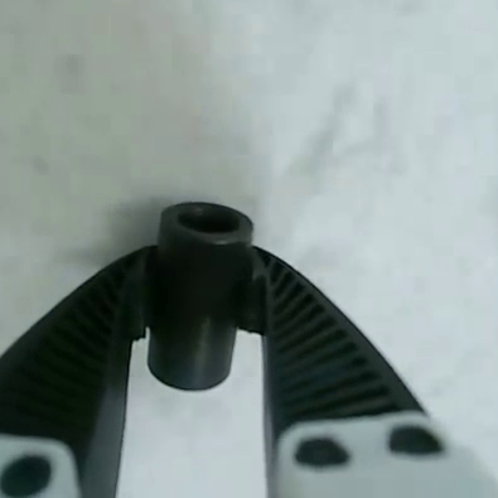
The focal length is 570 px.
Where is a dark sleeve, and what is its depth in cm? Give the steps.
Position in the image: (203, 304)
Endpoints: (189, 390), (209, 203)
Size in pixels = sqrt((209 - 189)^2 + (390 - 203)^2) = 188 px
True size ≈ 4.2 cm
Distance = focal length * true size / size in pixels = 570 * 4.2 / 188 = 12.7 cm
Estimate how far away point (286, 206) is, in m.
0.139
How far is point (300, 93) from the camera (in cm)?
12.9
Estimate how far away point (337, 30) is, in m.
0.124
